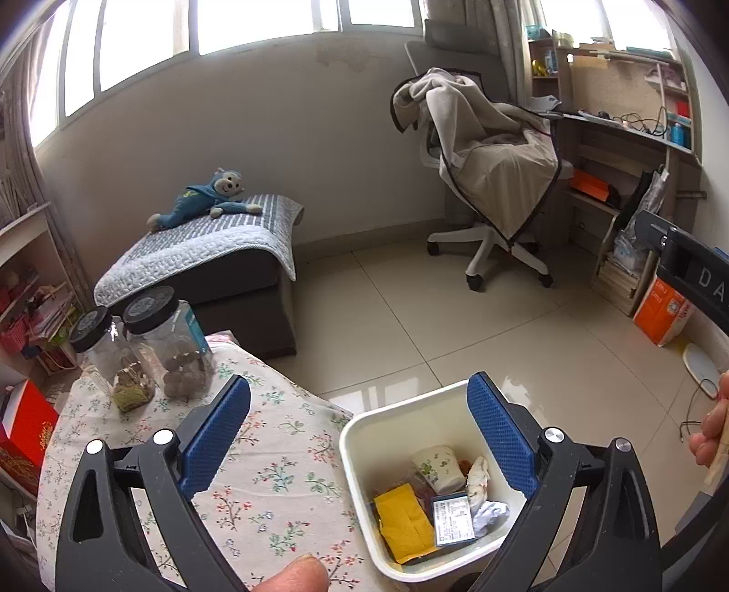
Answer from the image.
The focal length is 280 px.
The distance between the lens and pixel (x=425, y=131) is 0.951m.
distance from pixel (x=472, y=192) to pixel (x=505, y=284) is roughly 0.443m
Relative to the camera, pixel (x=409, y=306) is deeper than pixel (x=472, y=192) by 0.226m.
